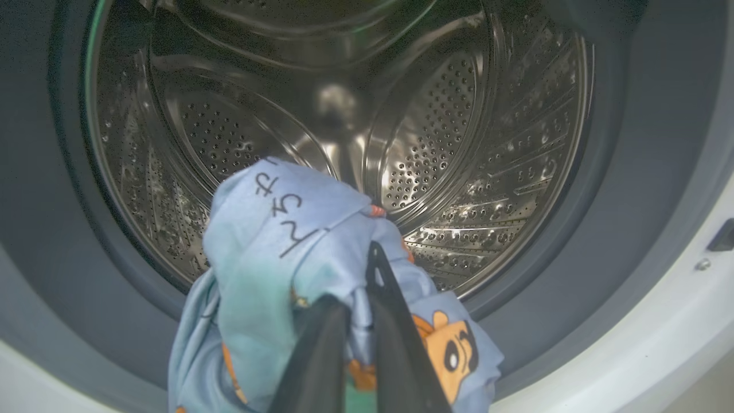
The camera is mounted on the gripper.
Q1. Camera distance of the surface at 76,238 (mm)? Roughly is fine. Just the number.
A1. 156

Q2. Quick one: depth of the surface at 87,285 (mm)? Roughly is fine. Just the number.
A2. 145

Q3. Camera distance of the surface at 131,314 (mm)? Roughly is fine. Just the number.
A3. 157

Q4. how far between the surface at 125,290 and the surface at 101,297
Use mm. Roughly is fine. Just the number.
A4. 21

